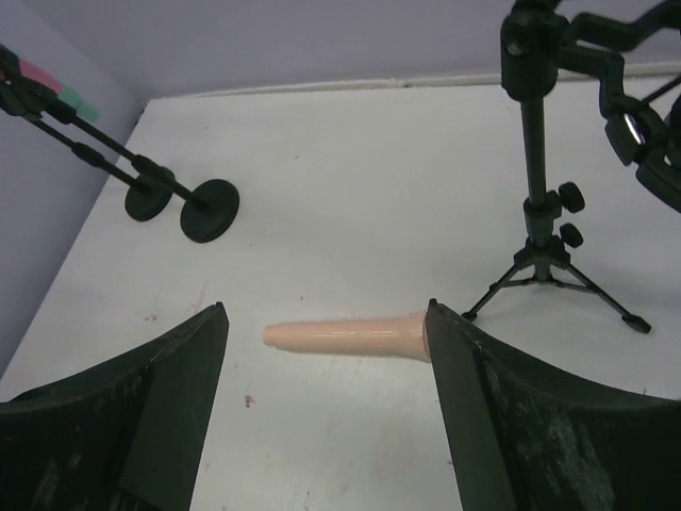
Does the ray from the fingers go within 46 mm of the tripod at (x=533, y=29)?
no
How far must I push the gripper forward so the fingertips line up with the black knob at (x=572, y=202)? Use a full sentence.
Projected onto the approach axis, the distance from the fingertips to the black knob at (x=572, y=202) comes to 126 mm.
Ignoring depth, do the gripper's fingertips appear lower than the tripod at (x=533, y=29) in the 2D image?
Yes.
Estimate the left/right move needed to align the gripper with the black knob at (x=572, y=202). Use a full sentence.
Lining my fingers up with the black knob at (x=572, y=202) takes a sideways move of 161 mm right.
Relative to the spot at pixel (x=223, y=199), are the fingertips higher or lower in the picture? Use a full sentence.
In the picture, the fingertips appear lower than the spot at pixel (x=223, y=199).
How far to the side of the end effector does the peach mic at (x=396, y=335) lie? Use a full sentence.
Taken left-right from the claw, the peach mic at (x=396, y=335) is located 61 mm right.
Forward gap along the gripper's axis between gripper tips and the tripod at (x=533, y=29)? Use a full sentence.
The forward offset of the tripod at (x=533, y=29) from the gripper's fingertips along the gripper's axis is 94 mm.
